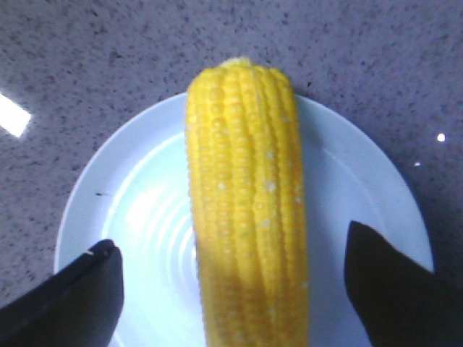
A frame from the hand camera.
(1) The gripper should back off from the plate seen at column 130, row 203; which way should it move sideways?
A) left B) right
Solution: B
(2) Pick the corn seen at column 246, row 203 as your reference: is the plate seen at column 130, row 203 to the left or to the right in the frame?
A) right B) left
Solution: B
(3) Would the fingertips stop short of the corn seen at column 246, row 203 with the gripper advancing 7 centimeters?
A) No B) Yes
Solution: A
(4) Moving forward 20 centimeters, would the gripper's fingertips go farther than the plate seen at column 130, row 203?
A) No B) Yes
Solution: B
